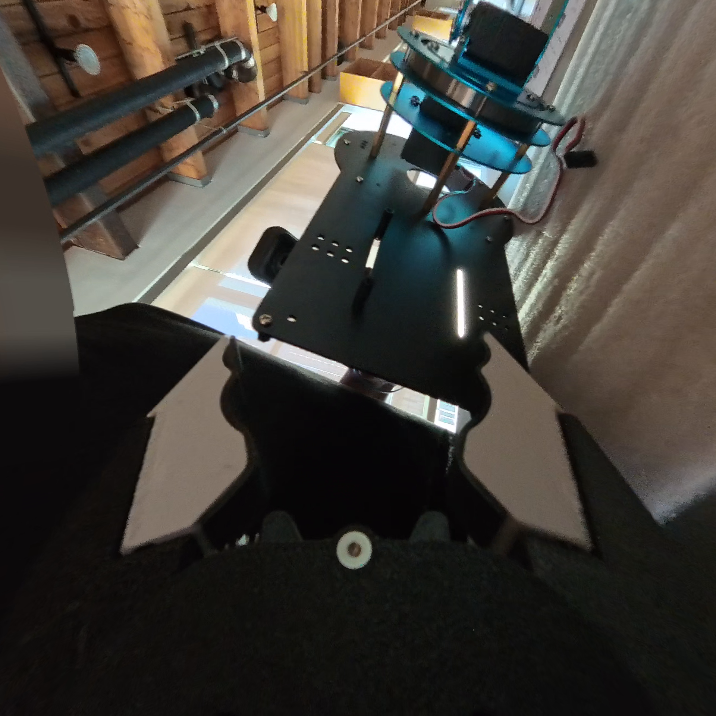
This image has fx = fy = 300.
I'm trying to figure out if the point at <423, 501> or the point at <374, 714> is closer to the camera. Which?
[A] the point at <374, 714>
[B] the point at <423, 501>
[A] the point at <374, 714>
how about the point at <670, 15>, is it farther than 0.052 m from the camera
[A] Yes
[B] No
[A] Yes
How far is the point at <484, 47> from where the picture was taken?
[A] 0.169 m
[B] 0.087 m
[A] 0.169 m
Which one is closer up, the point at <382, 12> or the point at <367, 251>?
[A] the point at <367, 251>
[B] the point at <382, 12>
[A] the point at <367, 251>
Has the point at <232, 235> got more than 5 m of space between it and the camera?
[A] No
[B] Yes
[A] No
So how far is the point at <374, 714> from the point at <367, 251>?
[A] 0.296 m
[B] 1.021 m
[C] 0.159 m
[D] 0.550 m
[C] 0.159 m
